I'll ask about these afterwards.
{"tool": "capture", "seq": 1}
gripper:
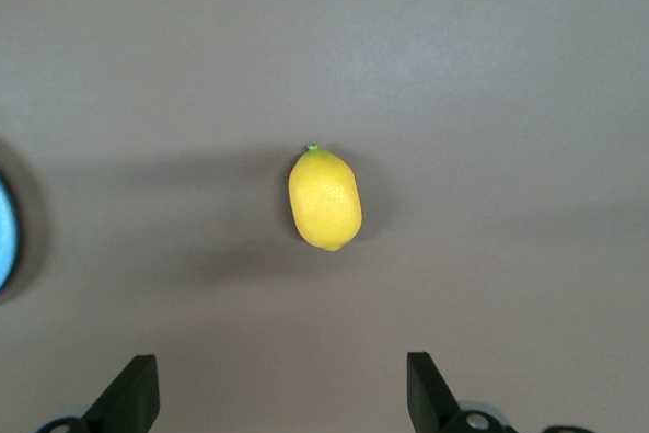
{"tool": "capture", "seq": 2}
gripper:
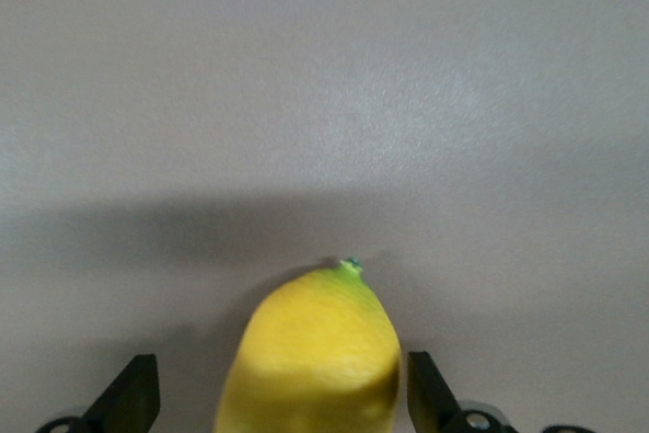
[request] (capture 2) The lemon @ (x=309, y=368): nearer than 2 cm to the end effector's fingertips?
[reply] No.
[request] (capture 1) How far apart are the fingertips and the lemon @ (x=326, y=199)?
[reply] 19.9 cm.
